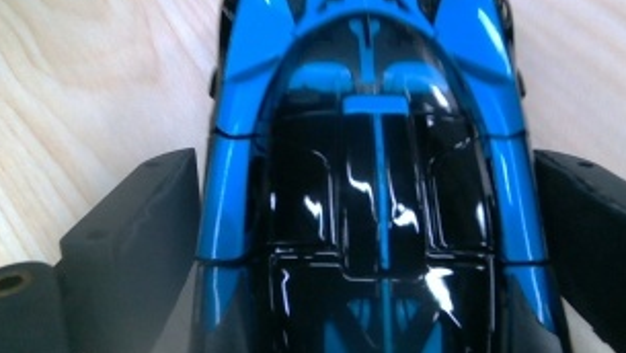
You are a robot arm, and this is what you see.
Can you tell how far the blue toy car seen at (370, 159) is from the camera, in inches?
2.8 inches
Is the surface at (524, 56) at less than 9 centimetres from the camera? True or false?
false
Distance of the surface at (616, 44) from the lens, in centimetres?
12.0 centimetres
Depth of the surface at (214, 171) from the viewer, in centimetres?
7.5 centimetres
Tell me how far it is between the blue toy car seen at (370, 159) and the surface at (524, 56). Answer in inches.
3.0 inches
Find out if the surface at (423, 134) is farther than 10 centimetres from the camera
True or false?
false
